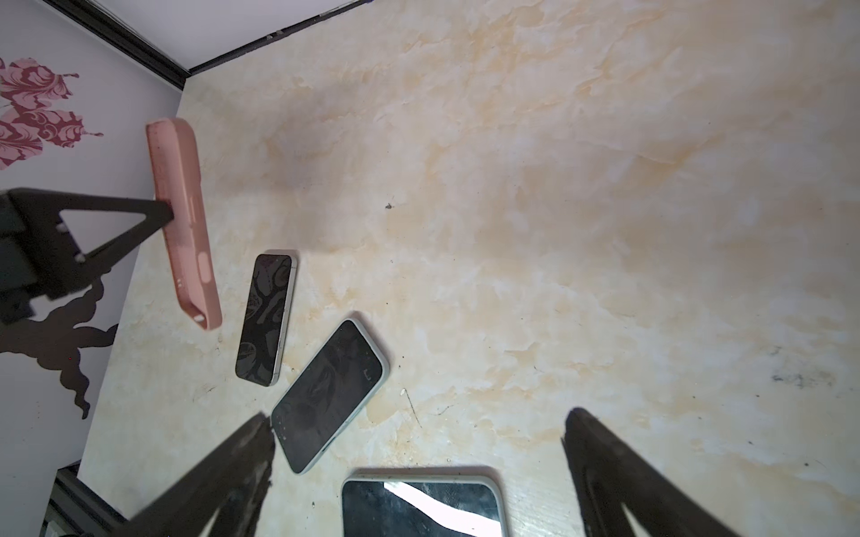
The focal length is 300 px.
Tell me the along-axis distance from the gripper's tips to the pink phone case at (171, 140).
Around 17.6 centimeters to go.
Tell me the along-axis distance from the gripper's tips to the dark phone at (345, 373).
Around 16.0 centimeters to go.
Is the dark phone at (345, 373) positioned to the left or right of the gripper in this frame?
Hmm, left.
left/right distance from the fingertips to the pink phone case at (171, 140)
18.0 centimeters left, approximately.
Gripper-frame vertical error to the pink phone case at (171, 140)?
Shift 5.8 centimeters up.
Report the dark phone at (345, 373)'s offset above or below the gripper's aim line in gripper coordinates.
It's 15.0 centimeters down.
